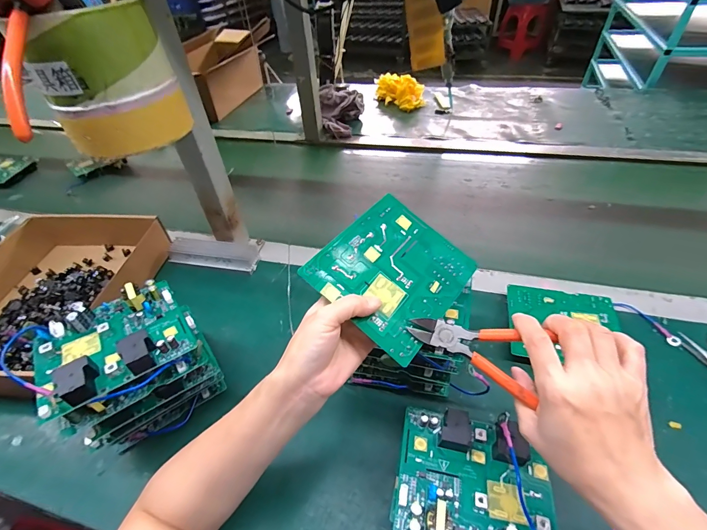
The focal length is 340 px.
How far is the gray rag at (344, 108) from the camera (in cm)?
94.8
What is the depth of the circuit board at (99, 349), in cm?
33.6
